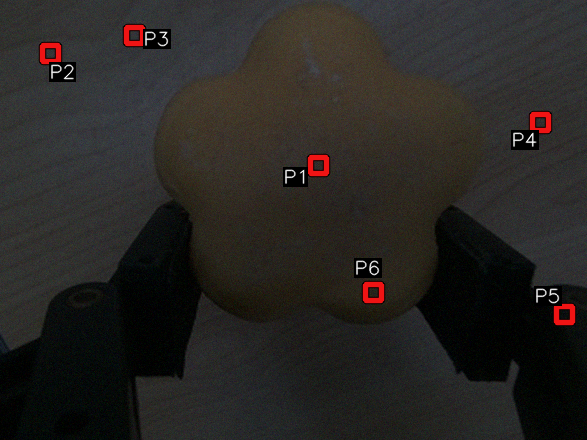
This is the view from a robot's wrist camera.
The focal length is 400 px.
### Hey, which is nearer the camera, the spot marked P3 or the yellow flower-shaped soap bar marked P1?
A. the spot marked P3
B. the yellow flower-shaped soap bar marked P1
B

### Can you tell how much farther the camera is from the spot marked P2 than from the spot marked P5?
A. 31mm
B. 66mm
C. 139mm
B

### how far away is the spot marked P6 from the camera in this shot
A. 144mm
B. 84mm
B

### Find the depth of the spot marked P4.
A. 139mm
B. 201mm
A

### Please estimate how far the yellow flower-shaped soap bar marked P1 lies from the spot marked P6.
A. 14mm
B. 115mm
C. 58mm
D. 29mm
D

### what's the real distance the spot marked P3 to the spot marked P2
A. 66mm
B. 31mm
B

